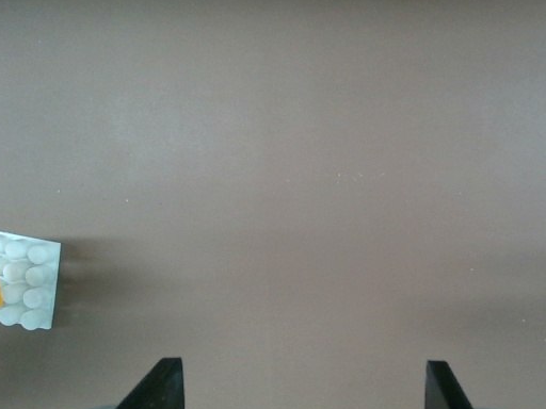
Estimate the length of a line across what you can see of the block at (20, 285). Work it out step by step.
Actual span ≈ 12.5 cm
Endpoints: (17, 323), (26, 236)
Span in pixels = √((26 − 17)² + (323 − 236)²) = 87 px
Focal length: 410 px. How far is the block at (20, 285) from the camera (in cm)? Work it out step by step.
Distance = focal length × actual span ÷ span in pixels = 410 × 12.5 ÷ 87 = 58.9 cm
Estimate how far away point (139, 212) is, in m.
0.568
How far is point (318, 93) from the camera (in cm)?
54.0
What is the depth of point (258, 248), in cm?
56.4
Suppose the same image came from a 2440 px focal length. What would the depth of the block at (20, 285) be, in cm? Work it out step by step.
Distance = focal length × actual span ÷ span in pixels = 2440 × 12.5 ÷ 87 = 350.6 cm
